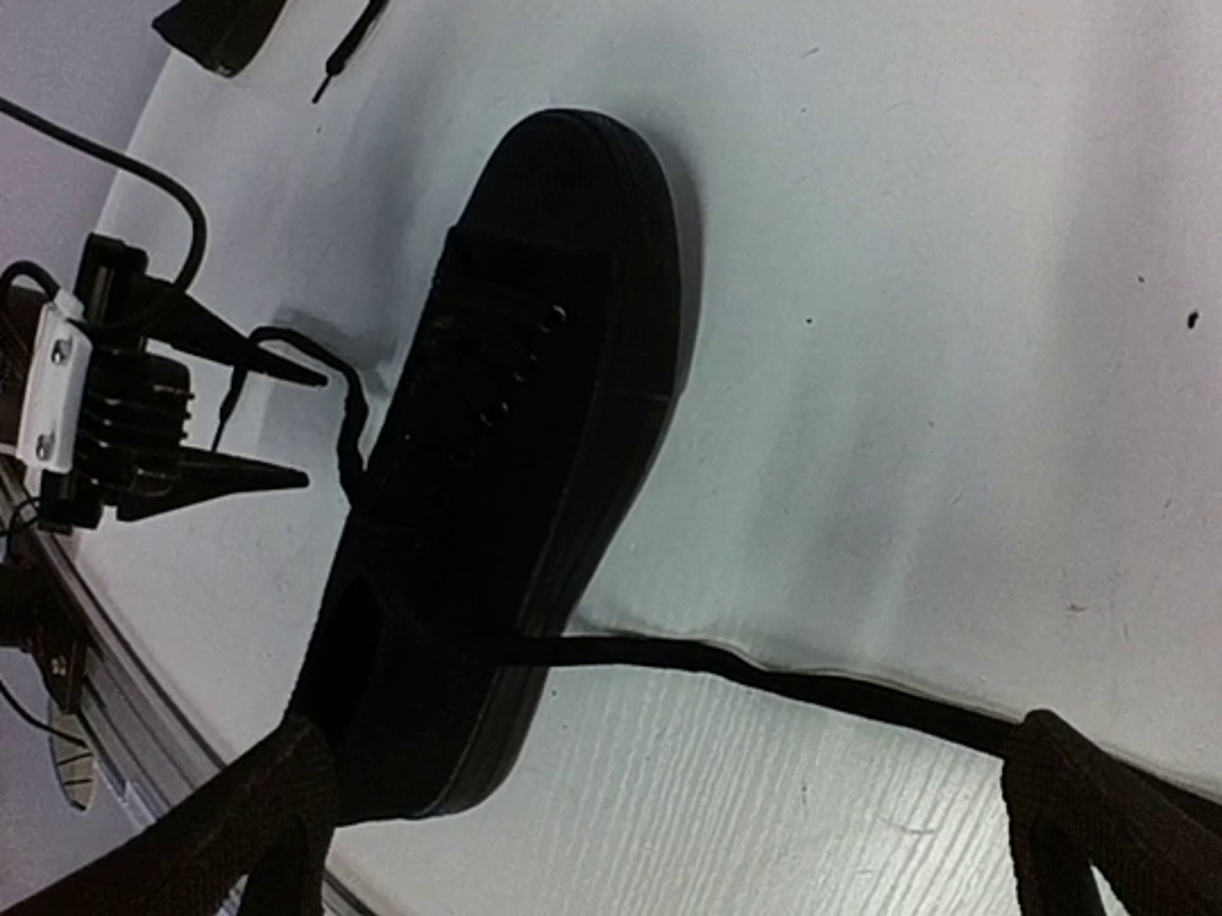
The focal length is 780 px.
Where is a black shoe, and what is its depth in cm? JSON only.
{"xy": [538, 382], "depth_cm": 22.6}
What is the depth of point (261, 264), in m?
0.385
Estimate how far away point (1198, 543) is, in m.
0.166
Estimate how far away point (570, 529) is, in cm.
22.7
